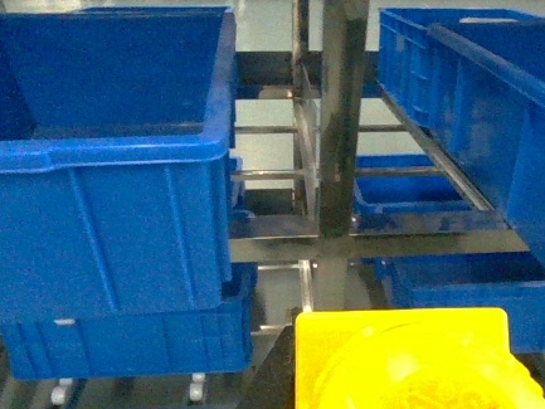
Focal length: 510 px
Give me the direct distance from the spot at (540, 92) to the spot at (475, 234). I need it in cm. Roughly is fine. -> 19 cm
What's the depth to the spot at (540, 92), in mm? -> 456 mm
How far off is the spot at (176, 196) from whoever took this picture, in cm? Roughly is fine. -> 40 cm
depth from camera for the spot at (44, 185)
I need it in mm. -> 386 mm
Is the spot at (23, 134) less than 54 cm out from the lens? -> no
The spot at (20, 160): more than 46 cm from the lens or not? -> no
